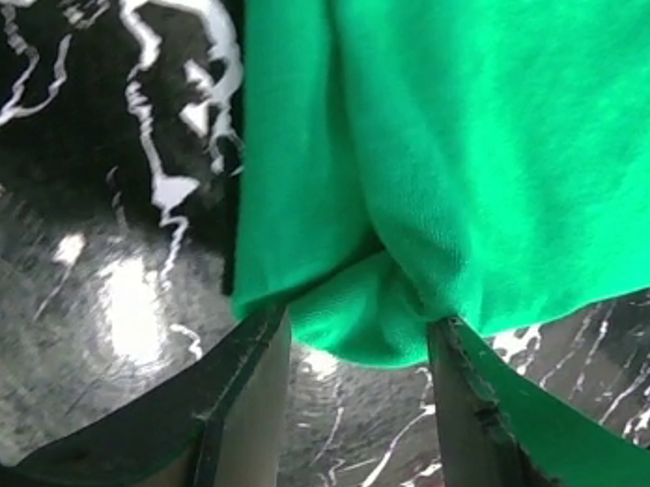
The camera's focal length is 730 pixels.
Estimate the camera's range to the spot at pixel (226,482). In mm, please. 88 millimeters
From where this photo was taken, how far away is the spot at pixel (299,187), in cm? 14.1 centimeters
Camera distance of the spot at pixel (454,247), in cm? 15.2 centimeters
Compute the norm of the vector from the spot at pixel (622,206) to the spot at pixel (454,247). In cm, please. 4.6 centimeters
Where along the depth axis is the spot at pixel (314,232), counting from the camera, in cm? 14.9 centimeters
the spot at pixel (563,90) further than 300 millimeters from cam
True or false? false
